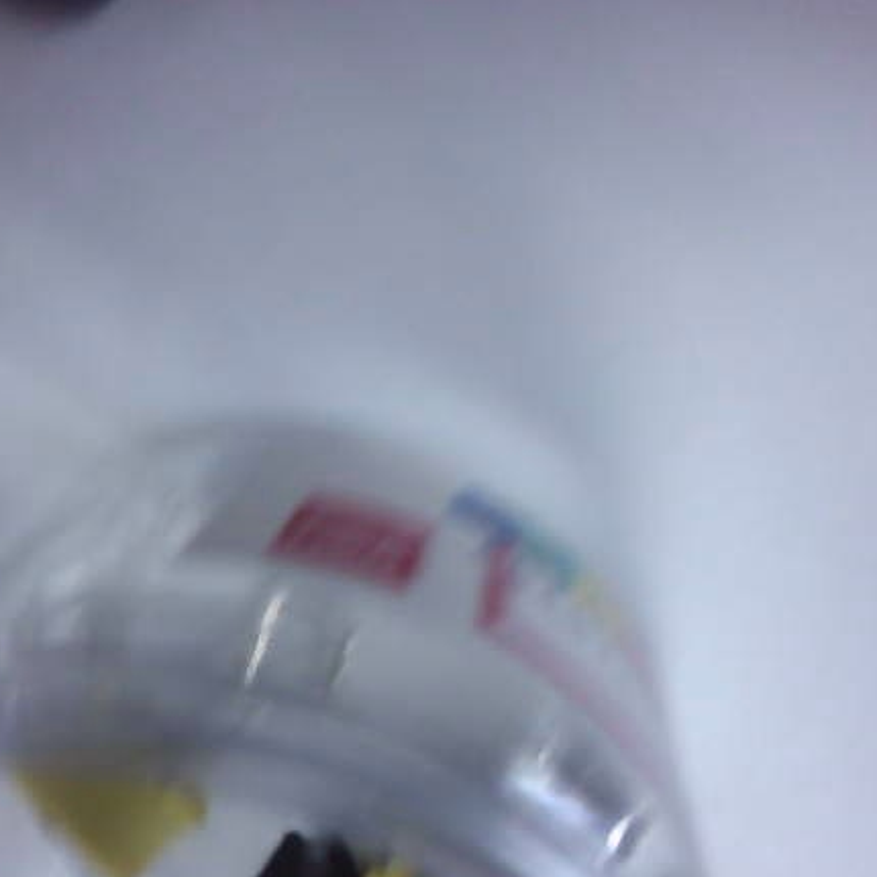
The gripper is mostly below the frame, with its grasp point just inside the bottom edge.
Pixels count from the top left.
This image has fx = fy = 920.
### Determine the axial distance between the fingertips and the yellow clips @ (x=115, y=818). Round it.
That'd be 3 cm.

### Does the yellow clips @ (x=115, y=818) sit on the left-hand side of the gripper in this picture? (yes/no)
Yes.

